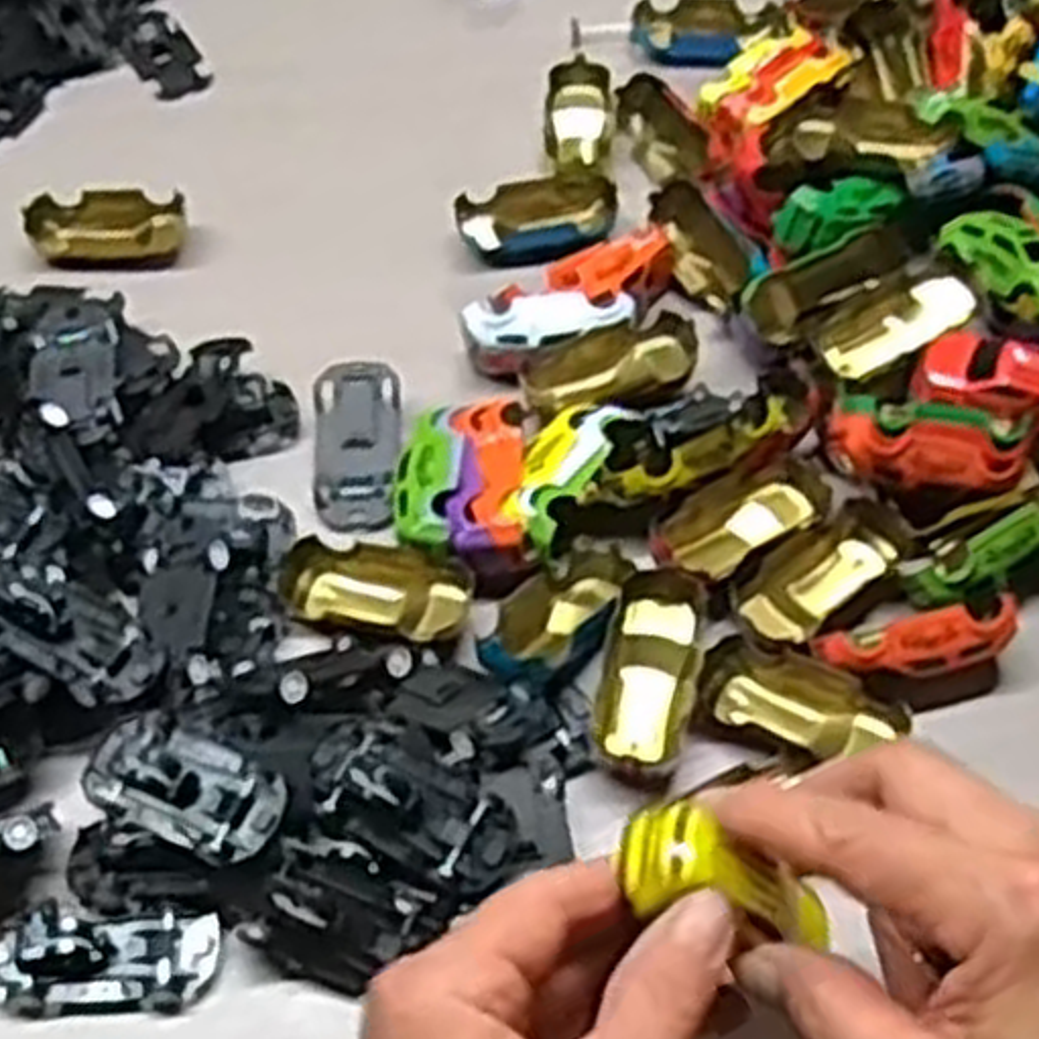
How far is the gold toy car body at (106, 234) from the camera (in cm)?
61.3
